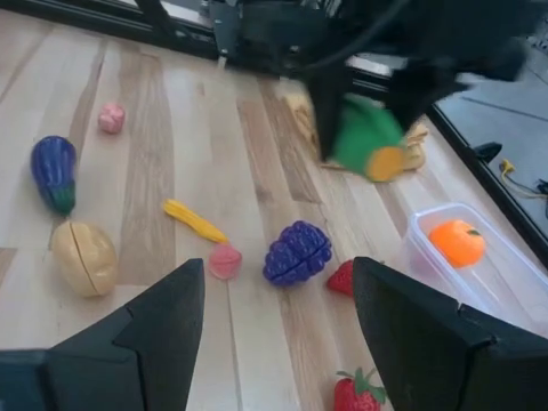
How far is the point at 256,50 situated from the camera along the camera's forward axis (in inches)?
23.67

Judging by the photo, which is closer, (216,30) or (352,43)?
(352,43)

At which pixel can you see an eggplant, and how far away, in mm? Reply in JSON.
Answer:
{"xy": [53, 171], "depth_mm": 289}

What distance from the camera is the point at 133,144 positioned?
38.4cm

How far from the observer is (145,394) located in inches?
2.32

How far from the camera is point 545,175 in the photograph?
3.07 metres

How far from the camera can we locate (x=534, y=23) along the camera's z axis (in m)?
0.19

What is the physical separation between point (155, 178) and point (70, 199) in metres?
0.09

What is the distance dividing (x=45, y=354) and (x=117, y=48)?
1.833 ft

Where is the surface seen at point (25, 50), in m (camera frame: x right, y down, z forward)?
(-0.300, -0.187, 0.425)

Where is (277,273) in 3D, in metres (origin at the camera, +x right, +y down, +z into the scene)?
(0.003, 0.058, 0.317)

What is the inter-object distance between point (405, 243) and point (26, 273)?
34.9 centimetres

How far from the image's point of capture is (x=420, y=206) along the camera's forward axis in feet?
1.67

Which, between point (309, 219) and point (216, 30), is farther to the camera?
point (216, 30)

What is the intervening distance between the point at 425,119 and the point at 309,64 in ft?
1.91

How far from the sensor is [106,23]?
50.8 centimetres

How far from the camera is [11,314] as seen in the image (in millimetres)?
231

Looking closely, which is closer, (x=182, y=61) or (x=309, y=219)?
(x=309, y=219)
